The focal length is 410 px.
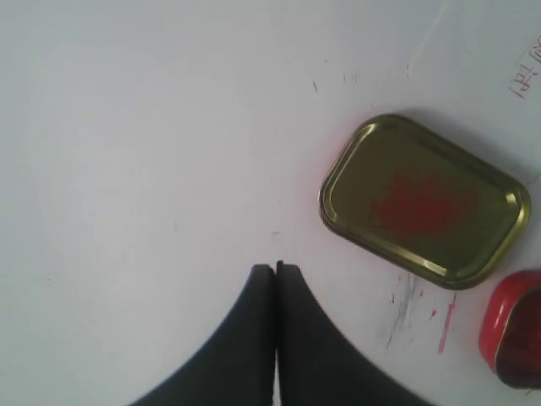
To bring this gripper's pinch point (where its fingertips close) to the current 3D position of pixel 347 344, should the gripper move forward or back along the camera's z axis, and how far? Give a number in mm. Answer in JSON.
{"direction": "back", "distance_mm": 42}

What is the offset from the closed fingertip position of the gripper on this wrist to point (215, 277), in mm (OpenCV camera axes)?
(-37, 30, 157)

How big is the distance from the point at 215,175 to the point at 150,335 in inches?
4.65

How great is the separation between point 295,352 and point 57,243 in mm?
232

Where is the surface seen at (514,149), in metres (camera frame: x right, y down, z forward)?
(0.159, -0.023, 0.272)

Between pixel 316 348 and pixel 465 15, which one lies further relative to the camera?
pixel 465 15

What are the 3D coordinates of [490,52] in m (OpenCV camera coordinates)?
(0.135, -0.080, 0.256)

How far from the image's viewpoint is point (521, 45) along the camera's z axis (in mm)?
256

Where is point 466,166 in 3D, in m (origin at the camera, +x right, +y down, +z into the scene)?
(0.127, -0.012, 0.269)

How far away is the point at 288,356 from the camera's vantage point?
0.245 ft

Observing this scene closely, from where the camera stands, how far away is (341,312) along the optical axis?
290 mm

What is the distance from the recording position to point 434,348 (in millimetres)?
303

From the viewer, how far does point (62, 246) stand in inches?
10.34

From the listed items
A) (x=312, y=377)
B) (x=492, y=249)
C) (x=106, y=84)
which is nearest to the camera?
(x=312, y=377)

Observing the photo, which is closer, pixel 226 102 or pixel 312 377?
pixel 312 377

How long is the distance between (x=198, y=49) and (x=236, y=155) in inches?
2.59

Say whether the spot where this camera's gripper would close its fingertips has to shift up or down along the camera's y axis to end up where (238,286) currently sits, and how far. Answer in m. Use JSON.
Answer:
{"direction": "down", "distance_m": 0.037}

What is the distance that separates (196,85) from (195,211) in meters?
0.079

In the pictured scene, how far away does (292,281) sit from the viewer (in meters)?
0.103

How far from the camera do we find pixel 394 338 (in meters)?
0.299

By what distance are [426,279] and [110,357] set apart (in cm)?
22.1

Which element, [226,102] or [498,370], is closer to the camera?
[226,102]

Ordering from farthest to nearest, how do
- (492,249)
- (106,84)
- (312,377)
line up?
1. (492,249)
2. (106,84)
3. (312,377)

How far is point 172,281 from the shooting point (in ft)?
0.899

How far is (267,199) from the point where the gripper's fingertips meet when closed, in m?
0.149

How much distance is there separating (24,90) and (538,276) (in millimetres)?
350

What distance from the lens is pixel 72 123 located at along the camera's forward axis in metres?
0.247
